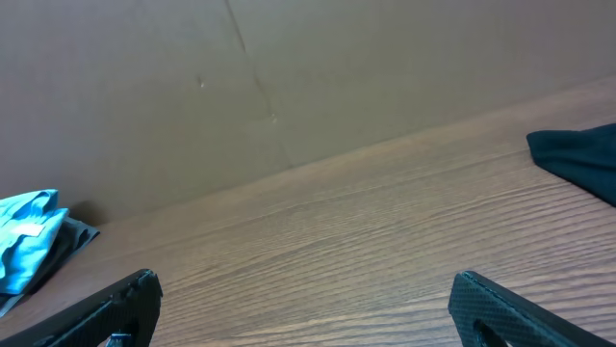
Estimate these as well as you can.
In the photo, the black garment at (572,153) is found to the right of the gripper.
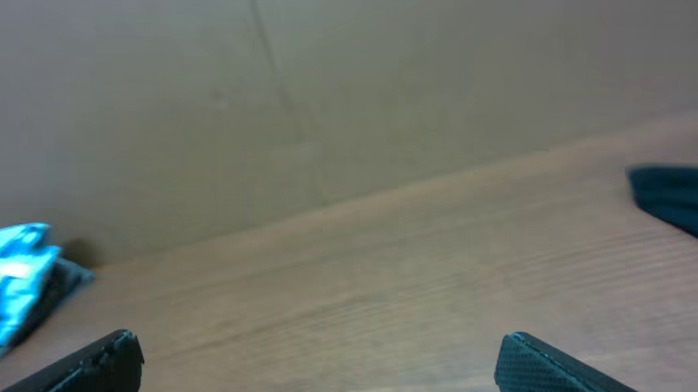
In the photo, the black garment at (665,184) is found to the right of the gripper.
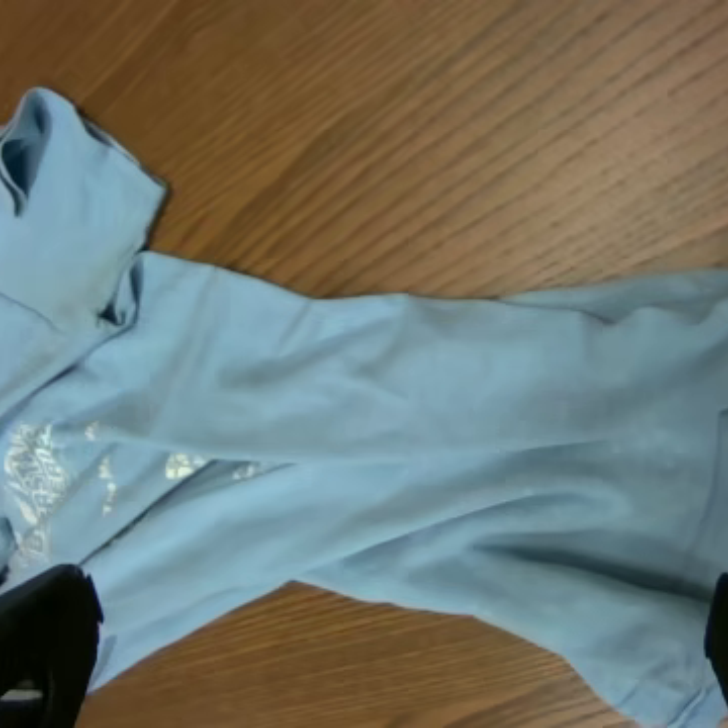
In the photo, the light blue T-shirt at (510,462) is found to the right of the gripper.
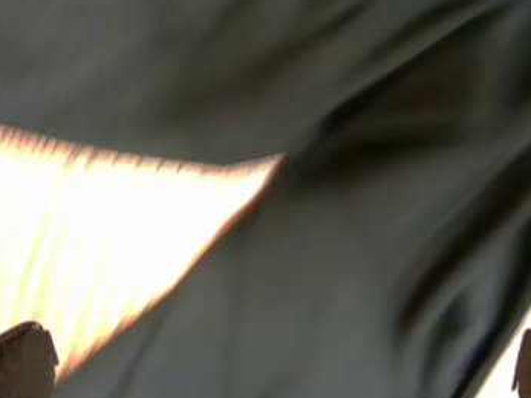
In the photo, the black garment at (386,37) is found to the right of the gripper.
